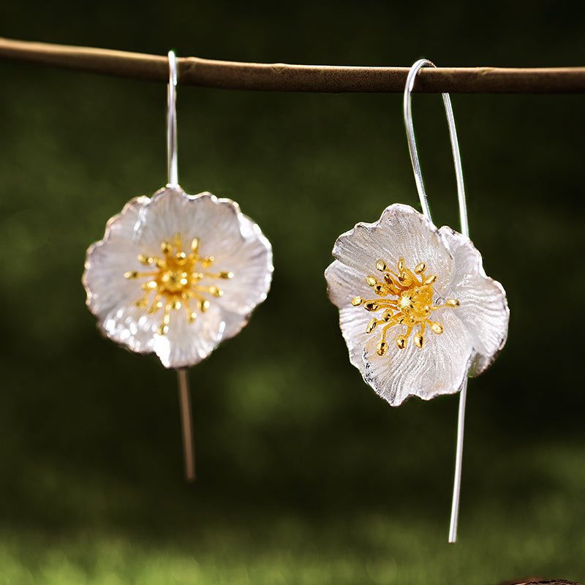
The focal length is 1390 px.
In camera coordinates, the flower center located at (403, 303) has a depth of 13.0 centimetres.
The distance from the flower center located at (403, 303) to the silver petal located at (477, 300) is 0.8 centimetres.
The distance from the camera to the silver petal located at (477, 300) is 12.6 centimetres.
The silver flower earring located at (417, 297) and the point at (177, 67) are 3.1 centimetres apart.
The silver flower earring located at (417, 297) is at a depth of 13.0 centimetres.
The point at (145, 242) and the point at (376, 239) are 2.2 centimetres apart.
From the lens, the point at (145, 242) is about 13.4 centimetres away.
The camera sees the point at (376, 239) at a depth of 13.0 centimetres.
